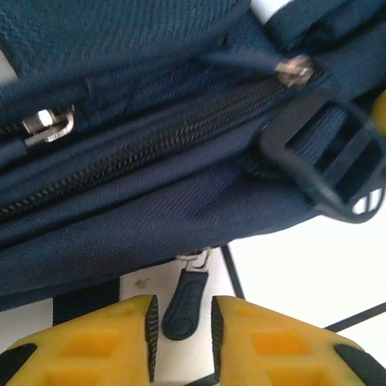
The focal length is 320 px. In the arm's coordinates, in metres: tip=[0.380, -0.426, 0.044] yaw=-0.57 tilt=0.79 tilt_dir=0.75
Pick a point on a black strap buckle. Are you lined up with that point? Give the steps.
Black strap buckle: pixel (327, 166)
Spot straight below the gripper: (168, 307)
Offset right in the image ≈ 0.035 m
Offset up in the image ≈ 0.039 m
Image right, in the arm's axes = (cos(yaw), sin(yaw)) = (cos(-0.57), sin(-0.57)) = (0.842, -0.540)
Image up, in the arm's axes = (-sin(yaw), cos(yaw)) = (0.540, 0.842)
Move = offset right * image right + offset up * image up = 0.035 * (0.842, -0.540) + 0.039 * (0.540, 0.842) = (0.051, 0.014) m
Goal = tip + move = (0.380, -0.426) + (0.051, 0.014) = (0.431, -0.412) m
Distance to move = sqrt(0.051^2 + 0.014^2) = 0.053 m
Lined up (within 0.02 m)? 0.053 >= 0.02, so no
